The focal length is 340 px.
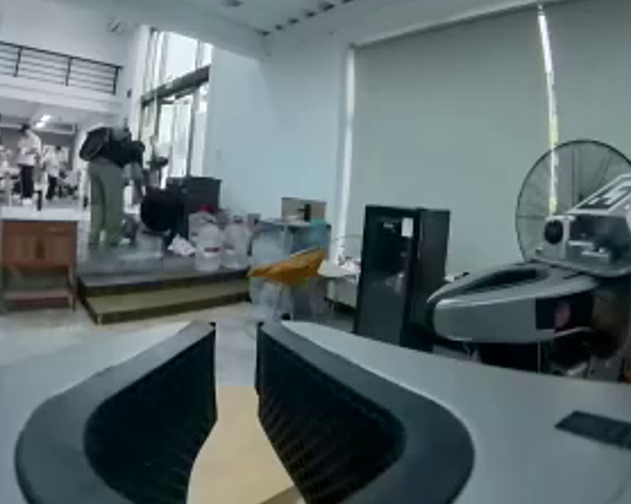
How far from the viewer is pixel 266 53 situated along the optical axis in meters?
3.654

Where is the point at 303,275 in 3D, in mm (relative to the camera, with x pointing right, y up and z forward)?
(-88, -175, 2566)

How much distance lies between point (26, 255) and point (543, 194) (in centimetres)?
383.7

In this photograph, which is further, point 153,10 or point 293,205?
point 293,205

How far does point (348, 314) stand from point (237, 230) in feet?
4.929

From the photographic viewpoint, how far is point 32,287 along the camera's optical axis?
234.1 cm

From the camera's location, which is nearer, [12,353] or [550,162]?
[12,353]

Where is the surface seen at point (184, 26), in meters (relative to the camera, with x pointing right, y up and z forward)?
(-1.295, 2.272, 2.775)

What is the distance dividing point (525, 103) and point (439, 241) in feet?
4.138

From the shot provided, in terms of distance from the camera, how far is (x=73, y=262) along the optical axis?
2398mm

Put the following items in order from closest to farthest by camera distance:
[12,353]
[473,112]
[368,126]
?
[12,353] → [473,112] → [368,126]

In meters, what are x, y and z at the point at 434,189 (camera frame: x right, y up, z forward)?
(1.008, 0.487, 2.856)

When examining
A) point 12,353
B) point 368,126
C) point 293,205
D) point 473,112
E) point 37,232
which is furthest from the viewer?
point 293,205

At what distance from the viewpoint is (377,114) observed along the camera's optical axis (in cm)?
307.0

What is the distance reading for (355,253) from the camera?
3433 millimetres

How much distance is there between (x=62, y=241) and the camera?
229.4 centimetres

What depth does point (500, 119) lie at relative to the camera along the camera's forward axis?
2415 millimetres

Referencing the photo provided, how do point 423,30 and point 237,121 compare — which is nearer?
point 423,30

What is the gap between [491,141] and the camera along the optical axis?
2497 millimetres

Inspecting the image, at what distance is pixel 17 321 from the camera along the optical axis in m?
2.041

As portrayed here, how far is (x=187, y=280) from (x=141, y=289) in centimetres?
46.2

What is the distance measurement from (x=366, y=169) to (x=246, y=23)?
85.98 inches

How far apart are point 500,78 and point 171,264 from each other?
3501 mm
